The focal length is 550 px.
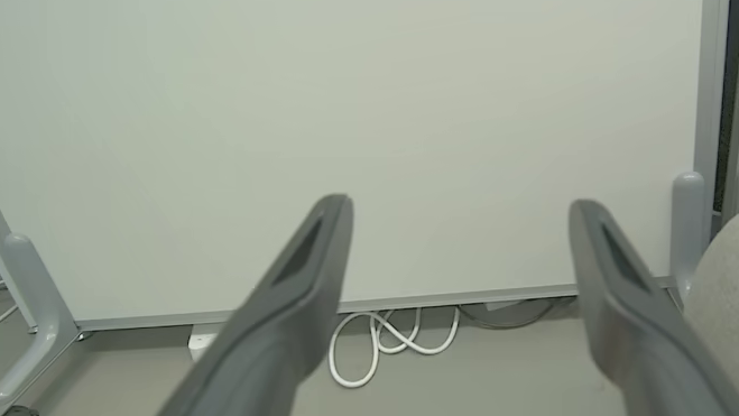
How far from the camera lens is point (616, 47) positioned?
0.584 metres

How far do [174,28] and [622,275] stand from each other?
69.2cm

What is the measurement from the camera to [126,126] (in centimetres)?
75.7

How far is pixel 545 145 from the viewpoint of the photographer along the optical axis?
2.157 ft

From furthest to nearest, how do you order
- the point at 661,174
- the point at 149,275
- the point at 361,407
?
the point at 149,275, the point at 361,407, the point at 661,174

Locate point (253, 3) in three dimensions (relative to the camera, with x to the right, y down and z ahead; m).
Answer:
(-0.130, -0.234, 0.646)

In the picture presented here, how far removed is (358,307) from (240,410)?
2.538ft

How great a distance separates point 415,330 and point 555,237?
270 mm

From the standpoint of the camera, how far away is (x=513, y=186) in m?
0.692

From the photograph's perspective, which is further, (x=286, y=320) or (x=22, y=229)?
(x=22, y=229)

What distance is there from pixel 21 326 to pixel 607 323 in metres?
1.269

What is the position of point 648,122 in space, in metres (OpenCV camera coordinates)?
(0.337, -0.104, 0.617)

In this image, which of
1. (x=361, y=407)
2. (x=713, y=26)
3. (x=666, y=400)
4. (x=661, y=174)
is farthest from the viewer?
(x=361, y=407)

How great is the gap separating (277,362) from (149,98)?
71.9 centimetres

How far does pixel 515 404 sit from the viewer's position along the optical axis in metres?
0.696

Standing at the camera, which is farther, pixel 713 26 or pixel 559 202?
pixel 559 202

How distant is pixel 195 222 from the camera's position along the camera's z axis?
0.813 meters

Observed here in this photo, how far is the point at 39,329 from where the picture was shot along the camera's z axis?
935 mm

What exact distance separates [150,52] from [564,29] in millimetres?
491

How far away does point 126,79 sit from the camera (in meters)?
0.724

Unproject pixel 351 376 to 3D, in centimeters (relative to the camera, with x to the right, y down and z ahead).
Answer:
(-2.4, 24.0, 81.1)

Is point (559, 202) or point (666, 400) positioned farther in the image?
point (559, 202)

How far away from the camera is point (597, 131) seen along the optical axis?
2.086 feet
